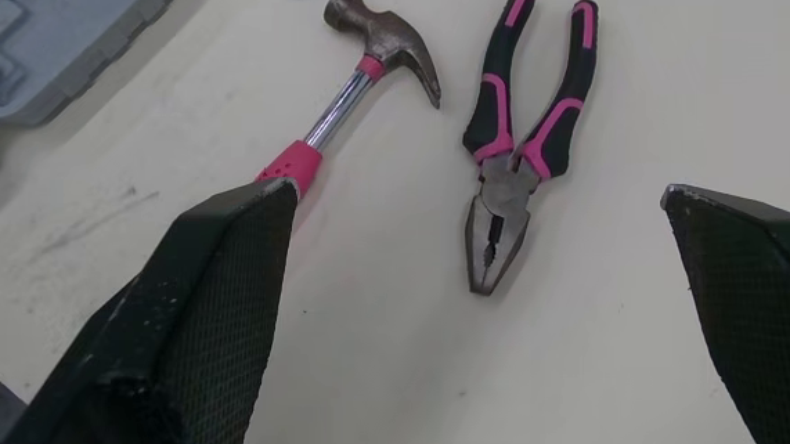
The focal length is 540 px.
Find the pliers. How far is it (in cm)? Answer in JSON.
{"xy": [512, 172], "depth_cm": 23.2}
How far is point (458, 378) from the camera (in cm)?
21.7
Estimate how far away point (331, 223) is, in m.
0.235
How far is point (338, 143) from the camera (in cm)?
24.7
